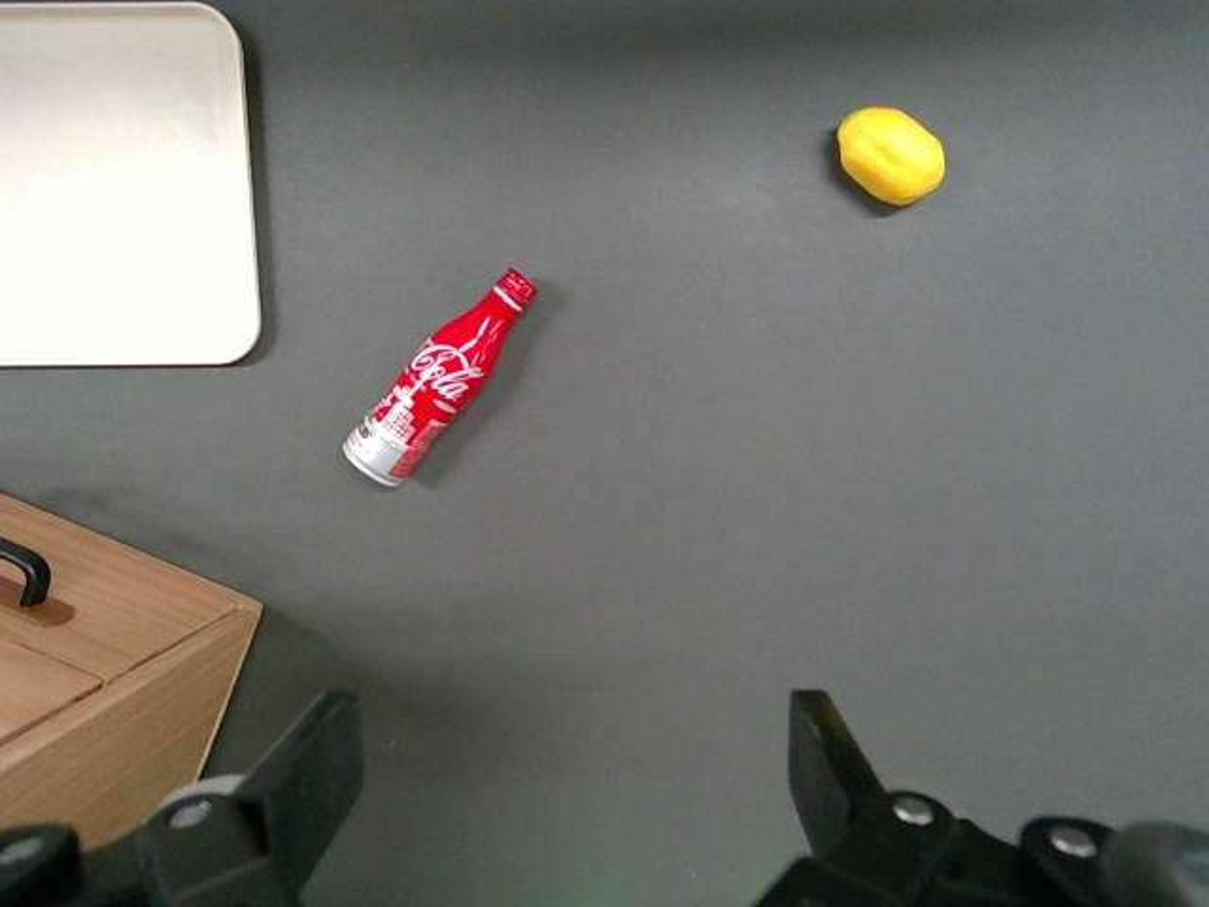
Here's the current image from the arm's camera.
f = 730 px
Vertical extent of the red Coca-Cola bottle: 6 cm
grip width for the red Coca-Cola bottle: 5 cm
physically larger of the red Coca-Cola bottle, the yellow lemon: the red Coca-Cola bottle
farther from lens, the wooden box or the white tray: the white tray
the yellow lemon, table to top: 5 cm
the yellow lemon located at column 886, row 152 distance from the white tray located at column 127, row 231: 58 cm
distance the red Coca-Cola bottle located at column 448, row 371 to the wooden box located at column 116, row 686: 28 cm
